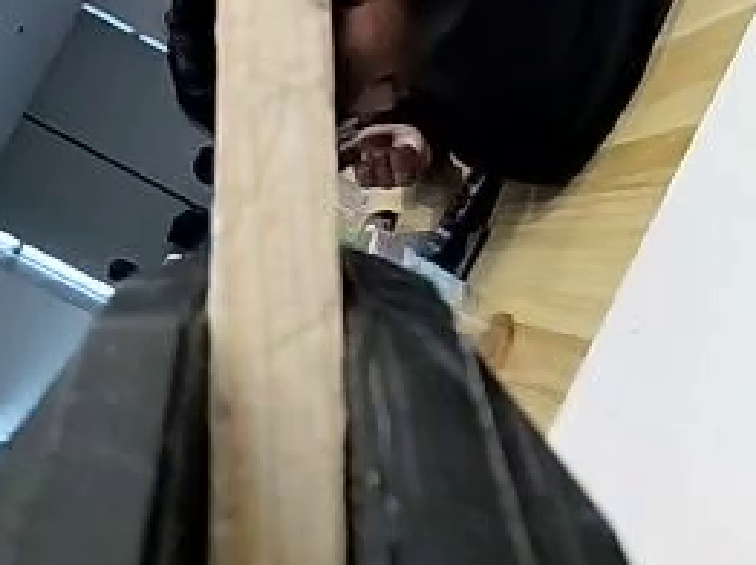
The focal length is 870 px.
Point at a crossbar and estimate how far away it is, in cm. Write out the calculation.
Pixel: (275, 12)
Opposite edges: (215, 95), (334, 94)
Size in pixels = √((334 - 215)² + (95 - 94)²) = 119 px
Real size ≈ 1.2 cm
Depth = focal length · real size / size in pixels = 870 · 1.2 / 119 = 8.8 cm
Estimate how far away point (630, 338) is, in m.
0.42
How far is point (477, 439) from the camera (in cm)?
6.5
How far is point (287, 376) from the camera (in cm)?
7.7
